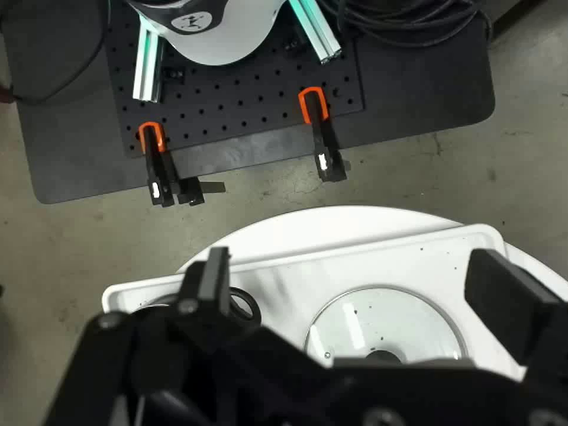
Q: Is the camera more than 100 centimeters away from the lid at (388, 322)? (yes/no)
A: No.
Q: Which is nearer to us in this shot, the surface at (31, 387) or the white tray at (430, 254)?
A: The white tray at (430, 254).
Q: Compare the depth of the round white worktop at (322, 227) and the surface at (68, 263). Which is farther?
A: The surface at (68, 263).
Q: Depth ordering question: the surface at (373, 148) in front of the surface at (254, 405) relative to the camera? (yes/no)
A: No.
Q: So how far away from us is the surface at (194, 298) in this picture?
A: ~11.8 centimeters.
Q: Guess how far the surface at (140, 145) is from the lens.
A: ~58.1 centimeters.
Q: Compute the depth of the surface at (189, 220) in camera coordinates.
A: ~152.0 centimeters.
